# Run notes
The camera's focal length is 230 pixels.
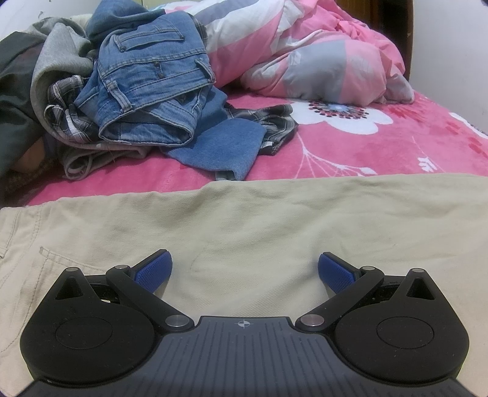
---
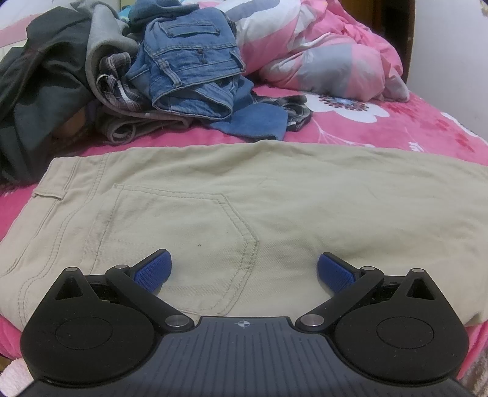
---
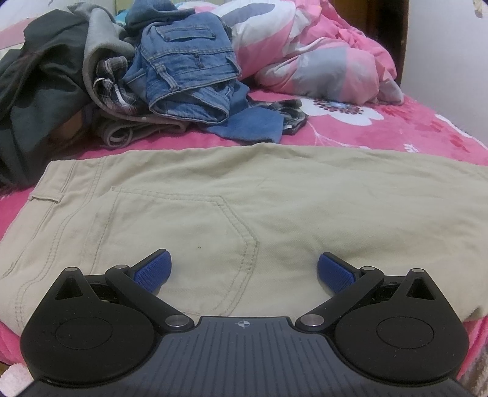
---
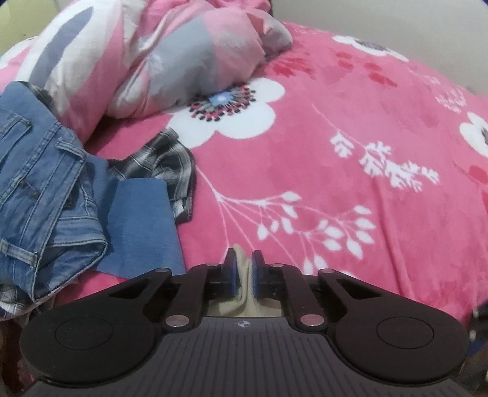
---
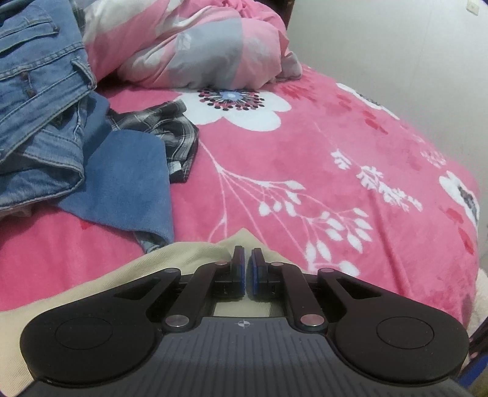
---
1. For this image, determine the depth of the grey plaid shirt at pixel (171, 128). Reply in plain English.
The grey plaid shirt at pixel (171, 128) sits 28.8 cm from the camera.
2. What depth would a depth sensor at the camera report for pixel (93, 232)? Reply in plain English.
Pixel (93, 232) lies at roughly 16.5 cm from the camera.
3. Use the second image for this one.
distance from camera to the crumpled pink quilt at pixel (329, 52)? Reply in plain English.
The range from the camera to the crumpled pink quilt at pixel (329, 52) is 46.5 cm.
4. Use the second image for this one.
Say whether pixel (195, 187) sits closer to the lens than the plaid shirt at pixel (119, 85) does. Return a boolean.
True
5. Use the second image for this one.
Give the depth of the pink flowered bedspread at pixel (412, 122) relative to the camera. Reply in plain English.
The pink flowered bedspread at pixel (412, 122) has a depth from the camera of 43.3 cm.
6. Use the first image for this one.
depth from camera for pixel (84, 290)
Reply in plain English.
Pixel (84, 290) appears at a camera distance of 6.5 cm.
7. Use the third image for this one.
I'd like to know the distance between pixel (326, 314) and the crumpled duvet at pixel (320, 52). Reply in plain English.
The 3D distance between pixel (326, 314) and the crumpled duvet at pixel (320, 52) comes to 63.2 cm.
